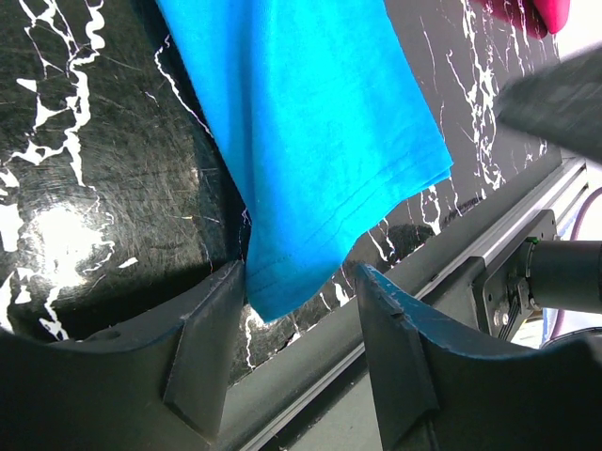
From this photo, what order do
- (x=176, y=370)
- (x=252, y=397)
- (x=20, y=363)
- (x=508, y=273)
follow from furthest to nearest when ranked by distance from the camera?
1. (x=508, y=273)
2. (x=252, y=397)
3. (x=176, y=370)
4. (x=20, y=363)

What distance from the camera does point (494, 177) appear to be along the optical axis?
1.078 feet

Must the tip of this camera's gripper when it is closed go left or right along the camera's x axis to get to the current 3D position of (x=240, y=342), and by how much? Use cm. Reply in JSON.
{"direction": "left", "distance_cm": 2.4}

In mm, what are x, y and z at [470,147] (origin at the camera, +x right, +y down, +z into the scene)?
(138, -67, 299)

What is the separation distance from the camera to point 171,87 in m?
0.14

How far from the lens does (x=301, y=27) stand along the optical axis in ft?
0.54

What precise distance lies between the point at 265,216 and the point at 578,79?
130 millimetres

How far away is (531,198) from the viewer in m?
0.41

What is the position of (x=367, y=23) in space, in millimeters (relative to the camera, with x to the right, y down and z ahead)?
(35, -112, 198)

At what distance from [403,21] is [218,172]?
0.18 meters

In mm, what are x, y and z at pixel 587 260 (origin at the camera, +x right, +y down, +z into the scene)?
(233, 26, 297)

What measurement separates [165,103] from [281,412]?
15.3 centimetres

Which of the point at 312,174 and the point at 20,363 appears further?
the point at 312,174

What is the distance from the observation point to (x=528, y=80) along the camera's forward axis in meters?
0.15

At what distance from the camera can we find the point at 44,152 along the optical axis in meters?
0.11

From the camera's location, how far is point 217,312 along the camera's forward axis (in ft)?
0.37

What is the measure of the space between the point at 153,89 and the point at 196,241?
5.8 cm

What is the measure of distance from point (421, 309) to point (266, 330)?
85mm

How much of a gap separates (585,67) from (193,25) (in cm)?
14.7

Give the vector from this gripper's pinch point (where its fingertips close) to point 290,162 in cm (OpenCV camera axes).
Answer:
(-0.3, -4.7, 0.1)

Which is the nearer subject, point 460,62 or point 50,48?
point 50,48

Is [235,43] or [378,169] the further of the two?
[378,169]

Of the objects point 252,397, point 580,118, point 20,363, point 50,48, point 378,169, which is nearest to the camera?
point 20,363

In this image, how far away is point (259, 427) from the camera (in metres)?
0.18

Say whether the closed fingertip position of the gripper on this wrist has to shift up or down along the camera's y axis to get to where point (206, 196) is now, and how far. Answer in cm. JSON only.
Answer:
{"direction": "up", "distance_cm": 3.2}

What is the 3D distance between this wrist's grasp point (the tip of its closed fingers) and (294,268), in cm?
0.4

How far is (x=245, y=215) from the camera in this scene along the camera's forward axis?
0.16 m
